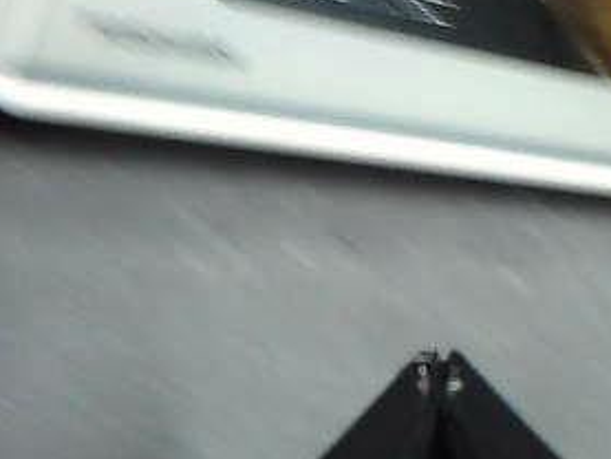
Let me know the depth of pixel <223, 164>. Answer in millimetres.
320 millimetres

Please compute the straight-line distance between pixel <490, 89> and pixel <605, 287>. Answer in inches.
3.8 inches

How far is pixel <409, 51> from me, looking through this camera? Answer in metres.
0.287 metres

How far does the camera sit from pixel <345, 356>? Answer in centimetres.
28.2 centimetres

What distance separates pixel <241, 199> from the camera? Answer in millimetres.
312 millimetres

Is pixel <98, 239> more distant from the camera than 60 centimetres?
No

